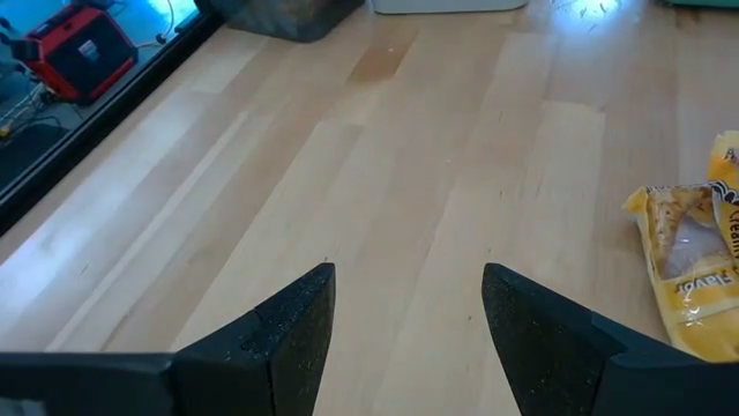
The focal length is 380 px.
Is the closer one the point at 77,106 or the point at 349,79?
the point at 349,79

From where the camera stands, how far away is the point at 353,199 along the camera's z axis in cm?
29.1

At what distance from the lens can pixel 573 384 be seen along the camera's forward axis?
6.5 centimetres

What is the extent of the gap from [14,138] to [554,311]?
2.802 meters

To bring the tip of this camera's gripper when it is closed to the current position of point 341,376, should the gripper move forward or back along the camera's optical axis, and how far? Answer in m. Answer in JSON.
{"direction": "forward", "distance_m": 0.107}

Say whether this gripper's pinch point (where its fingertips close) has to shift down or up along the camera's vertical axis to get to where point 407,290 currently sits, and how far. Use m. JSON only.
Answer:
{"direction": "down", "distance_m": 0.031}

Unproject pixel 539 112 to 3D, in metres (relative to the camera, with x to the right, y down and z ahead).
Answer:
(0.137, -0.082, 0.306)

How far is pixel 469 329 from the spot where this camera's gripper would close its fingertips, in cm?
12.7

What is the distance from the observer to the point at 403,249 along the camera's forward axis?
0.257 meters

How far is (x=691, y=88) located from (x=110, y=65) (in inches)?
114.12

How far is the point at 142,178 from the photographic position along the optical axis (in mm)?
356

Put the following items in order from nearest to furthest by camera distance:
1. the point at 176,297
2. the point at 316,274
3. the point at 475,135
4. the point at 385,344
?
the point at 316,274 < the point at 385,344 < the point at 176,297 < the point at 475,135

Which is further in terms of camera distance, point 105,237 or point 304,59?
point 304,59

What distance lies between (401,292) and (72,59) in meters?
2.713

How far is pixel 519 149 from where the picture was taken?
0.287 meters

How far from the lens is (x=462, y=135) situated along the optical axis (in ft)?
1.009

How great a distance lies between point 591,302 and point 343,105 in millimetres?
264

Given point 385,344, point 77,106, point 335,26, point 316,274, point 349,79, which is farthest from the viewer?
point 77,106

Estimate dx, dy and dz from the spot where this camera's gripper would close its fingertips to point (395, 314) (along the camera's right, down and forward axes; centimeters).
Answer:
(0.4, 4.4, 12.2)

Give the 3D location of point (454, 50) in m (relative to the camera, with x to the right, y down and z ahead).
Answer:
(0.083, -0.164, 0.379)

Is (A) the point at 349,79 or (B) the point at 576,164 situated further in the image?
(A) the point at 349,79

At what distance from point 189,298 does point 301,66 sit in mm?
275

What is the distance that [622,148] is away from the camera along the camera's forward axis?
0.269 metres

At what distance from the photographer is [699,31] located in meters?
0.326

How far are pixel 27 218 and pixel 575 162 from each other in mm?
487

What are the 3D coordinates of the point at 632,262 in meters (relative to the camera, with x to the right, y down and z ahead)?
(0.155, 0.030, 0.221)

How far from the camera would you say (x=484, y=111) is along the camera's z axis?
319 mm
